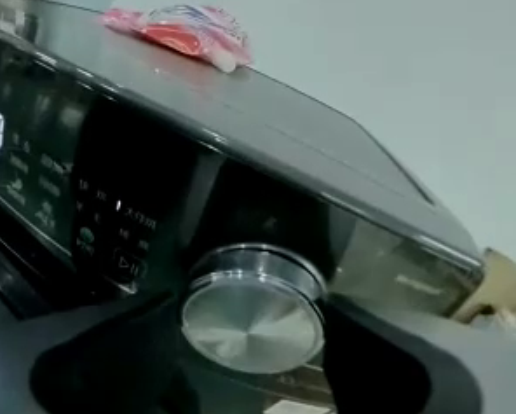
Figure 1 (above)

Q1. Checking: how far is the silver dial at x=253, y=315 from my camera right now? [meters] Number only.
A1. 0.095

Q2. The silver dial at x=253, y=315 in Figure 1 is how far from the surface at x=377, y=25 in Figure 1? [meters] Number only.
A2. 0.873

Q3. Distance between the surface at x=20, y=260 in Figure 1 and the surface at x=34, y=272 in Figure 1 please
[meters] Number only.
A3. 0.011

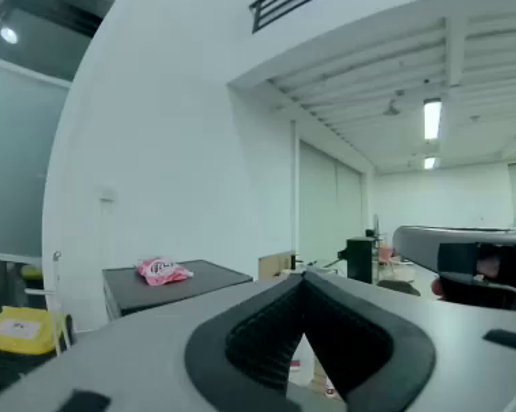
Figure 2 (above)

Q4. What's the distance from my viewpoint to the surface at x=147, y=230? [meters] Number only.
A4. 1.386

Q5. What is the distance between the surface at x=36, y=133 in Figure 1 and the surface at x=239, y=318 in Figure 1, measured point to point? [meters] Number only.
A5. 0.128

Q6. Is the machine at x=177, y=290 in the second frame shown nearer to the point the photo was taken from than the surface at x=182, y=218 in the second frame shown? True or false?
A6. true

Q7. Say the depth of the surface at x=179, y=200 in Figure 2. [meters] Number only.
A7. 1.546

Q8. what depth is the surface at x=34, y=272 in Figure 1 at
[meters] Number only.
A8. 0.116

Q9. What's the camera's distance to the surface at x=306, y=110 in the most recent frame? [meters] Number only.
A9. 2.648

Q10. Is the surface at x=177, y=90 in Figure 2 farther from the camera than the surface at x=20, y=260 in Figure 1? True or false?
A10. true

